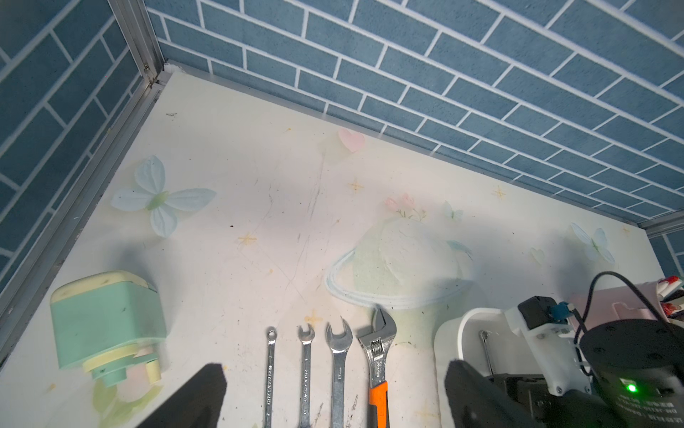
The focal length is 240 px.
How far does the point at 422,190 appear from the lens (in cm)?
45.2

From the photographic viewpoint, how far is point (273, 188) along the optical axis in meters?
0.371

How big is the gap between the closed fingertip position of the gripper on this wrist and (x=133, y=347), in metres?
0.215

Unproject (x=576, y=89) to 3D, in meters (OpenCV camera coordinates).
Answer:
(0.384, -0.206, 0.381)

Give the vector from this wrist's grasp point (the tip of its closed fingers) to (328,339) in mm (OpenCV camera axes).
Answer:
(-8, 85, 216)

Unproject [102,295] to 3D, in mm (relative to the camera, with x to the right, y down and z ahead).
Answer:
(-196, 53, 202)

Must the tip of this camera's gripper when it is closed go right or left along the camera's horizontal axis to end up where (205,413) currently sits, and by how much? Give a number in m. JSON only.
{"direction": "left", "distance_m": 0.042}

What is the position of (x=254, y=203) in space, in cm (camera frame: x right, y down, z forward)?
(-11.9, -3.3, 35.4)

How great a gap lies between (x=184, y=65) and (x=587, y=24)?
61.5 cm

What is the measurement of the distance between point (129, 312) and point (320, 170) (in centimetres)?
29.7

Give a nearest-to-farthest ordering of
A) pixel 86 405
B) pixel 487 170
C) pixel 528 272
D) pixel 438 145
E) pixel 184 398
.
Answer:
pixel 184 398, pixel 86 405, pixel 528 272, pixel 438 145, pixel 487 170

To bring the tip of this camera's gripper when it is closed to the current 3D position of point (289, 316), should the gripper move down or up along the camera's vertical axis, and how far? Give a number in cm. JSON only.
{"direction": "down", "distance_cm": 5.7}

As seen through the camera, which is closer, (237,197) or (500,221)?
(237,197)

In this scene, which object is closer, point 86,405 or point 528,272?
point 86,405

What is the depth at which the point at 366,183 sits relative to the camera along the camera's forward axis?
42.3 centimetres

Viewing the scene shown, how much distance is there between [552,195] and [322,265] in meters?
0.620

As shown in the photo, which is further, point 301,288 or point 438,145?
point 438,145

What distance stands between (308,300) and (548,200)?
585 mm

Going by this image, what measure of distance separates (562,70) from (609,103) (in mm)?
113

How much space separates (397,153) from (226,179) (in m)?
0.314

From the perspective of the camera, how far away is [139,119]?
0.361 meters

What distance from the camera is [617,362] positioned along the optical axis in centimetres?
16.7

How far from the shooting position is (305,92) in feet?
1.501

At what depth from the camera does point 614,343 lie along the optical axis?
0.178 metres

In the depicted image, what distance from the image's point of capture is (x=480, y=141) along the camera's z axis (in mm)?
491

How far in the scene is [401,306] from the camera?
0.356 m

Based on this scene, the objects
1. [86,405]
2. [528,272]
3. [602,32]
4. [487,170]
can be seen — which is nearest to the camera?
[86,405]
